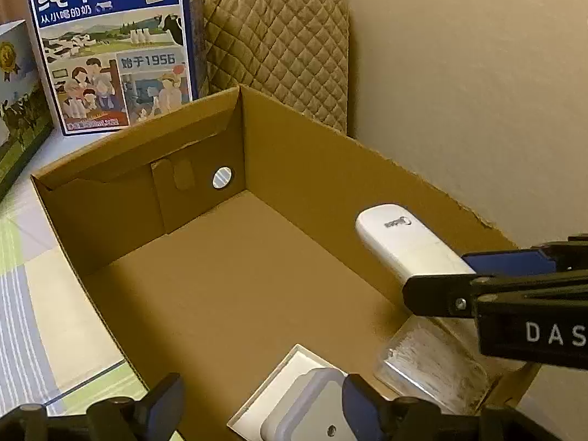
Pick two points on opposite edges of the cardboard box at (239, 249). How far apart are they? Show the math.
True span ~ 24.9 cm
Opposite edges: (138, 372), (337, 133)
Span in the image = sqrt((337 - 138)**2 + (372 - 133)**2) = 311 px
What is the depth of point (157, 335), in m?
0.337
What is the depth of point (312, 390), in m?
0.238
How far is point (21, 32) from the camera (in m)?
0.431
